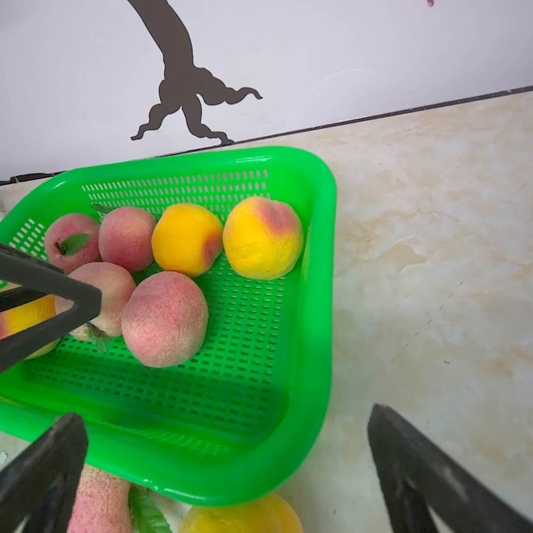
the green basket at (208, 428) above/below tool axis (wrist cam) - 0.144 meters down
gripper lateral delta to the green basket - 0.017 meters left
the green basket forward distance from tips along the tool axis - 0.102 meters
